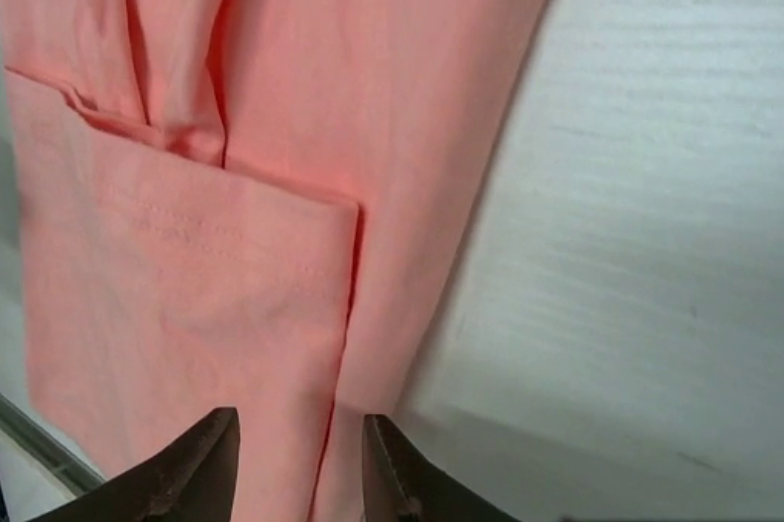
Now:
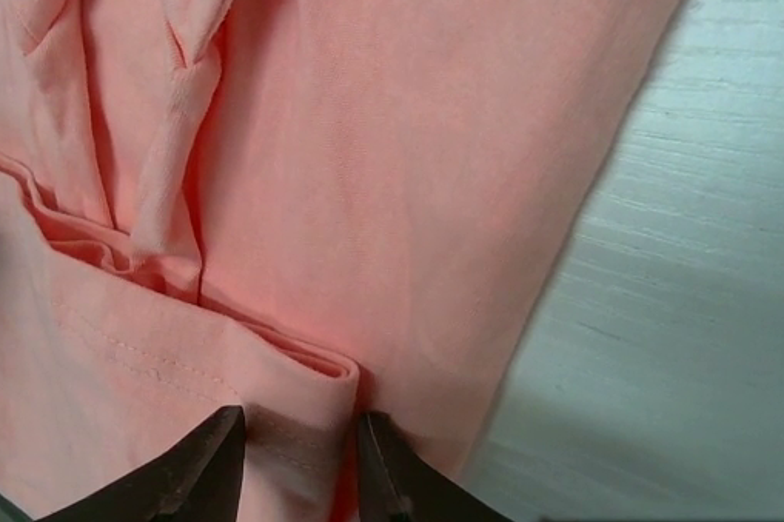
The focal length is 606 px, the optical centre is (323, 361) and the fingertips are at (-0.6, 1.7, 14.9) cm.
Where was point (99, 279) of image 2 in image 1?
[135, 150]
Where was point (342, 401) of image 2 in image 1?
[344, 237]
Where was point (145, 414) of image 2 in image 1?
[174, 276]
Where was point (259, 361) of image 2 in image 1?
[275, 207]
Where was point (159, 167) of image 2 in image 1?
[188, 32]
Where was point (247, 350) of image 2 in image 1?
[264, 200]
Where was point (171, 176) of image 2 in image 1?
[198, 40]
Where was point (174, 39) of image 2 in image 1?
out of view
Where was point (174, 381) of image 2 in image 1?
[200, 241]
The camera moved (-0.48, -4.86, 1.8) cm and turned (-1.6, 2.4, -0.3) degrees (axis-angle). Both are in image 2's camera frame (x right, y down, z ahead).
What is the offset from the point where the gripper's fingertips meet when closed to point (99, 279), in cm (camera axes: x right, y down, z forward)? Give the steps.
In image 1: (135, 150)
Lens distortion: small
Corrected for the turn = (135, 150) rotated by (1.6, -2.4, 0.3) degrees = (106, 127)
Parallax in y = 127 - 279 = -152 px
Pixels from centre = 127 - 361 = -234 px
Depth = (focal length · move down - pixels from centre · move ahead) / parallax = (606 · (-4.86) - (-234) · 1.8) / (-152) = (-2945.16 - (-421.2)) / (-152) = -2523.96 / (-152) = 16.6 cm
Right of the camera = (x - centre x) · depth / focal length = (99 - 323) · 16.6 / 606 = -6.1 cm
Down from the camera = (y - centre y) · depth / focal length = (279 - 361) · 16.6 / 606 = -2.2 cm
From the fingertips = (right, down, depth) - fingertips = (-6.1, -2.2, 16.6) - (-0.6, 1.7, 14.9) = (-5.5, -3.9, 1.7) cm
Would closing now pinch that exact spot? no
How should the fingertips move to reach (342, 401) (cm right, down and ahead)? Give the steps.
In image 1: (344, 237)
Lens distortion: small
Corrected for the turn = (344, 237) rotated by (1.6, -2.4, 0.3) degrees = (319, 219)
Parallax in y = 219 - 401 = -182 px
Pixels from centre = 219 - 361 = -142 px
Depth = (focal length · move down - pixels from centre · move ahead) / parallax = (606 · (-4.86) - (-142) · 1.8) / (-182) = (-2945.16 - (-255.6)) / (-182) = -2689.56 / (-182) = 14.8 cm
Right of the camera = (x - centre x) · depth / focal length = (342 - 323) · 14.8 / 606 = 0.5 cm
Down from the camera = (y - centre y) · depth / focal length = (401 - 361) · 14.8 / 606 = 1.0 cm
From the fingertips = (right, down, depth) - fingertips = (0.5, 1.0, 14.8) - (-0.6, 1.7, 14.9) = (1.1, -0.7, -0.1) cm
Would closing now pinch that exact spot? yes
